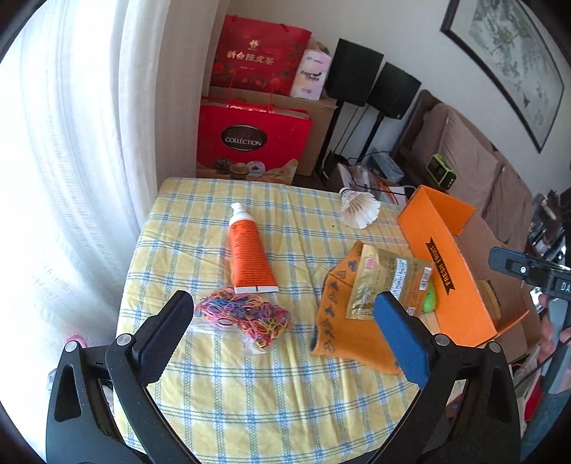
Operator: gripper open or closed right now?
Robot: The gripper is open, with its two black fingers spread apart.
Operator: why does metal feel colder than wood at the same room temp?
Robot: Metal conducts heat away from your skin faster than wood does.
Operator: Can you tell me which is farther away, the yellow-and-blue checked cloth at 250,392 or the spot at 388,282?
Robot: spot at 388,282
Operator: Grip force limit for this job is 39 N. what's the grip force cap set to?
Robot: 39 N
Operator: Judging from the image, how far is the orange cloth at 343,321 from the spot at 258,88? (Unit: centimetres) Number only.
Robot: 56.1
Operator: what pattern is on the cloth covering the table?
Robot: checked, yellow and blue lines
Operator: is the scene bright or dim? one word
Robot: Bright
